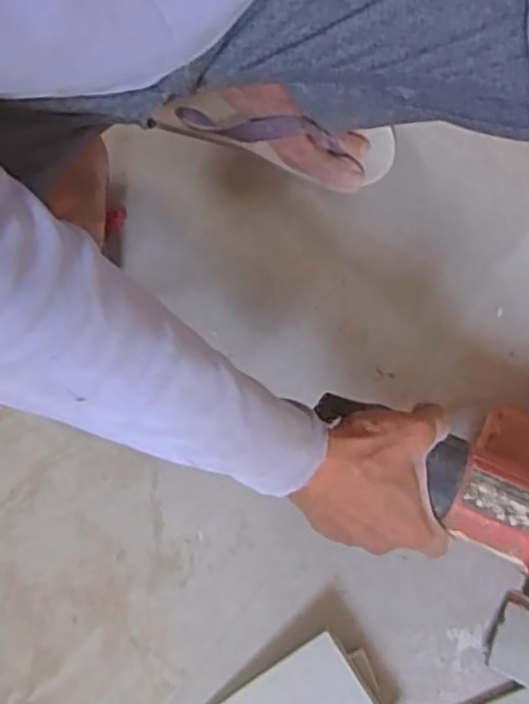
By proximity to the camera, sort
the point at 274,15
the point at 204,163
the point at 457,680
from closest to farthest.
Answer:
the point at 274,15, the point at 457,680, the point at 204,163

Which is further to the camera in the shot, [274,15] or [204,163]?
[204,163]

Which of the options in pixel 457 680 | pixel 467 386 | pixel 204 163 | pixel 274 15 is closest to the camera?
pixel 274 15

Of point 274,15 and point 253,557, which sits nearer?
point 274,15

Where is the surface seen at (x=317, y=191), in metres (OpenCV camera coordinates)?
(0.050, -0.146, 0.631)

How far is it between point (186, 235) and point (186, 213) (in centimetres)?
2.2

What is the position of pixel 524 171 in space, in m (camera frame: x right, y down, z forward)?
(0.238, -0.165, 0.615)

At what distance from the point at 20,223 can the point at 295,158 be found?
342 millimetres

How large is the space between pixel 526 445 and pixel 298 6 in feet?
1.120

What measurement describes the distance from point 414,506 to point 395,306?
23.4cm

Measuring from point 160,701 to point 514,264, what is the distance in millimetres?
459

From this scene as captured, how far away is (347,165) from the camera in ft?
2.024

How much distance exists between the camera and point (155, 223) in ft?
2.071

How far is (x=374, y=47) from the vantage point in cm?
39.0

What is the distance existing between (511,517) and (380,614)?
0.168 meters

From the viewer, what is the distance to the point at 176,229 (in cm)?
62.8

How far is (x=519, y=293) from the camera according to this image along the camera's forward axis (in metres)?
0.591

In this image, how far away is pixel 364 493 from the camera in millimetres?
396

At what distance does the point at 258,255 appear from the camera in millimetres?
626

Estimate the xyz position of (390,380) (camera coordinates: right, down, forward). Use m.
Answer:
(0.109, 0.024, 0.587)

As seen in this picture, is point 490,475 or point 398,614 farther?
point 398,614

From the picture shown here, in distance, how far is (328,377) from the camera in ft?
1.953

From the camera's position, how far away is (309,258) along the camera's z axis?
622 mm
